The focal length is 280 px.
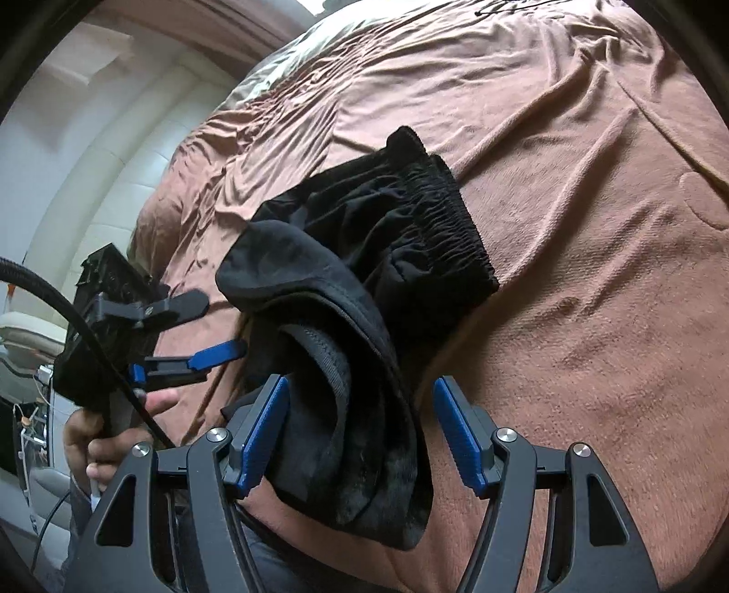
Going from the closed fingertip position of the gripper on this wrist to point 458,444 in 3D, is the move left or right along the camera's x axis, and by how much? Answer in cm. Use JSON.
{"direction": "right", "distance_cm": 3.1}

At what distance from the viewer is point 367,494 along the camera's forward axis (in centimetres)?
10.3

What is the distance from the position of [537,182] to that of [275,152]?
461 millimetres

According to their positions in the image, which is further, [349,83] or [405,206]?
[349,83]

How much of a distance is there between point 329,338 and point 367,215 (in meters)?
0.095

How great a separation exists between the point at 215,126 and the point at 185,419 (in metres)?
0.812

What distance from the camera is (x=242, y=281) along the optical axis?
6.59 inches

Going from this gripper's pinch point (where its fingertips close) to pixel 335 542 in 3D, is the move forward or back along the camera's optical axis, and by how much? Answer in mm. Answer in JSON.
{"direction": "forward", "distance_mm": 30}

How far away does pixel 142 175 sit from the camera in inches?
32.26

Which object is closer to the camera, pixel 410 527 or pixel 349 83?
pixel 410 527

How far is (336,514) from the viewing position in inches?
3.93

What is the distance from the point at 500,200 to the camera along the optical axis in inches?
6.92

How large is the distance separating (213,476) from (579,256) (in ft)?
0.647

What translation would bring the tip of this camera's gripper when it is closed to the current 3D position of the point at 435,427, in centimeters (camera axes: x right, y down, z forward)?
(4.3, 3.2, 2.5)

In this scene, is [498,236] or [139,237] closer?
[498,236]

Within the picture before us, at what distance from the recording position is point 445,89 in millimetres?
259

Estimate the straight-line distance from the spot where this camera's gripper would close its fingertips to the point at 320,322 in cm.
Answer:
3.6

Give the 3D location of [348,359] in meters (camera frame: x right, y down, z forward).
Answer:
(-0.005, 0.022, 0.124)

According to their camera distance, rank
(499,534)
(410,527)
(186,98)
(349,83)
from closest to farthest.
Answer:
(499,534), (410,527), (349,83), (186,98)

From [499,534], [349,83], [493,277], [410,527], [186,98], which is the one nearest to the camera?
[499,534]

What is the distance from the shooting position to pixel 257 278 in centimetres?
16.5

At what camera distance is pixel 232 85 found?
3.625 ft

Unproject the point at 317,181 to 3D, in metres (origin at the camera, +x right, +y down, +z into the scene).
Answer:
(-0.036, -0.107, 0.222)

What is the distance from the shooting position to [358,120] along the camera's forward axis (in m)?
0.333

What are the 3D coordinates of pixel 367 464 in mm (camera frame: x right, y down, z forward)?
(3, 66, 110)

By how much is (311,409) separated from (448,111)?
0.308m

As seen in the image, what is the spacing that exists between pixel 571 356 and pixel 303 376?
143mm
